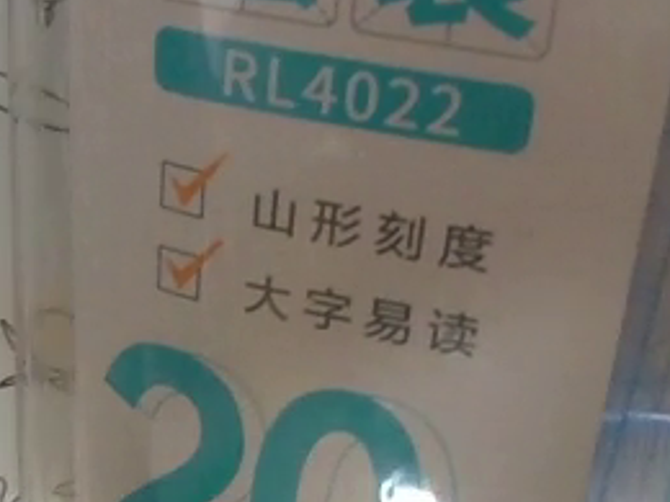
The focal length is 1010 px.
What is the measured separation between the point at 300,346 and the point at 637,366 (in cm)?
2.9

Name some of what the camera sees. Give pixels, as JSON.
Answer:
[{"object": "clear pack", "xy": [364, 106]}]

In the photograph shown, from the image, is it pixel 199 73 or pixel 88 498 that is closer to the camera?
pixel 199 73

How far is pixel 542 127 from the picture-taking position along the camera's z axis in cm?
7.3

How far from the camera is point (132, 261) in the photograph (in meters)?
0.085

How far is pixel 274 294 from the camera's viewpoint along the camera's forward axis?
0.083 meters

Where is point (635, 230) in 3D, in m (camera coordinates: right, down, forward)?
(0.023, -0.002, 0.075)

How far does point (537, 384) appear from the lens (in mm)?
82

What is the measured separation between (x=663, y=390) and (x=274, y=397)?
1.32 inches

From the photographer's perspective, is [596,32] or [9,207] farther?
[9,207]

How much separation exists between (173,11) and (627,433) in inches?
2.04

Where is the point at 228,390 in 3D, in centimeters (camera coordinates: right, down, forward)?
(-0.9, 1.2, 8.8)

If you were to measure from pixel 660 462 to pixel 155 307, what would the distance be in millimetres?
46

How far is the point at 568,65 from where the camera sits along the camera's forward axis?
0.071 meters

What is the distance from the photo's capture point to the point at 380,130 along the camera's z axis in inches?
2.95

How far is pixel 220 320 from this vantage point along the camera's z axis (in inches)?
3.35

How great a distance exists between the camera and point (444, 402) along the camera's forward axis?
8.3 centimetres
